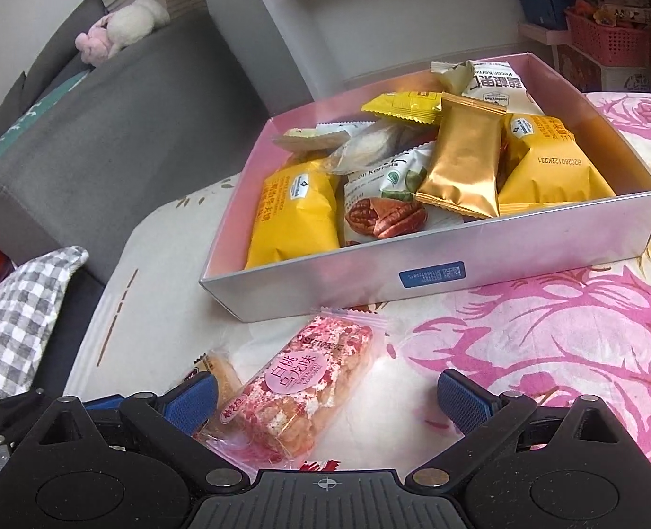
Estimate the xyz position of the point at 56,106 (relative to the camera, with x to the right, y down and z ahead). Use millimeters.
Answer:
(-407, -250, 382)

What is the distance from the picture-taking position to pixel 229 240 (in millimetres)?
225

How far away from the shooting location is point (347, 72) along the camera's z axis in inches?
40.56

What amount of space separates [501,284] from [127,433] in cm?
17.2

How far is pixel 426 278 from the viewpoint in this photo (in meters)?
0.167

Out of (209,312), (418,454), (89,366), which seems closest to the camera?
(418,454)

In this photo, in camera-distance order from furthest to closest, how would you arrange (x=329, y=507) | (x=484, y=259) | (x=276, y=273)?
(x=276, y=273) → (x=484, y=259) → (x=329, y=507)

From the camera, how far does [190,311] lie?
25.3 centimetres

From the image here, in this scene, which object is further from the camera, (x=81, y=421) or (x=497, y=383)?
(x=497, y=383)

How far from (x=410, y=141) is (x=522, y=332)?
139mm

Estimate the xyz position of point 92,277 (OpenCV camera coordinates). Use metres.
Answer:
(-0.333, 0.014, 0.426)

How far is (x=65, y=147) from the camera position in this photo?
0.391 meters

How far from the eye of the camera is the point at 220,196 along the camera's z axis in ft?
1.119

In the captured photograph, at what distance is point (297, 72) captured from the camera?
99.2 centimetres

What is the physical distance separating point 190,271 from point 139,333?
6.9 cm

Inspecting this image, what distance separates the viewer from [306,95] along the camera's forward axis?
1.051 meters

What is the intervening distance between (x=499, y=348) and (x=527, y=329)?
17mm

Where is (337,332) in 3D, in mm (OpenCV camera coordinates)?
(6, 32, 162)

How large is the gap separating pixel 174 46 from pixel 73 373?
710mm

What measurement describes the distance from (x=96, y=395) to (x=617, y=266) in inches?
15.08

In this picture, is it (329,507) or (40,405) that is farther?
(40,405)

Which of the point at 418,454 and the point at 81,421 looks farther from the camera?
the point at 418,454

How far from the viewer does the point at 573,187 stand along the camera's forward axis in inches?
5.52
